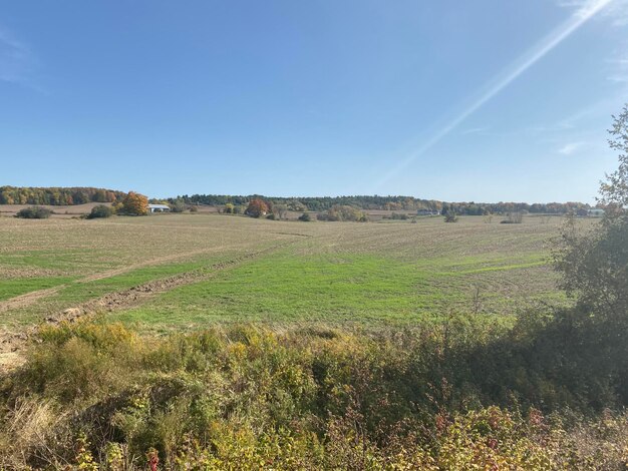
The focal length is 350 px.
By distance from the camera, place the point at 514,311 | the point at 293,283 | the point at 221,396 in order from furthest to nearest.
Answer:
the point at 293,283 → the point at 514,311 → the point at 221,396

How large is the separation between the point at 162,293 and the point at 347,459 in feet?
76.4

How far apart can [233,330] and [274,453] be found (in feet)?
25.7

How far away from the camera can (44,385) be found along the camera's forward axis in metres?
7.20

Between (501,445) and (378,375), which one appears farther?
(378,375)

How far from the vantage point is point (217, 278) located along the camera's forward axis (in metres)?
30.6

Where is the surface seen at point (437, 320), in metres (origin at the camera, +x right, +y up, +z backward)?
(5.90, -4.03, -16.42)

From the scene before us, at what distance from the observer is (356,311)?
19.3 metres

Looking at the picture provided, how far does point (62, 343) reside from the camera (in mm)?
9031

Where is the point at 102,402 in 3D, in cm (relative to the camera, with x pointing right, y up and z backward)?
(-400, -317, -654)

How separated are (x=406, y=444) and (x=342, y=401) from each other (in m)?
1.98

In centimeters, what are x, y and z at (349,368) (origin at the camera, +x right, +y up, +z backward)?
(86, -320, -831)

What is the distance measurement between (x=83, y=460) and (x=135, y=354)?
3903mm

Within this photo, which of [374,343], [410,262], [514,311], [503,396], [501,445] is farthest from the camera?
[410,262]

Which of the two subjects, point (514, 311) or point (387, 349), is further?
point (514, 311)

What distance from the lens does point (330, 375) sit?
8195 millimetres

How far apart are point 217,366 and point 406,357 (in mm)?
4849

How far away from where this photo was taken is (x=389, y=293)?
80.0 feet

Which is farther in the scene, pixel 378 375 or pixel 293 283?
pixel 293 283

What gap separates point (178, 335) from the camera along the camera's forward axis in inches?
420

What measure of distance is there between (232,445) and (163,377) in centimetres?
312

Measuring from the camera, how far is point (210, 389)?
6859mm

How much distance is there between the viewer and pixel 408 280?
28.9m
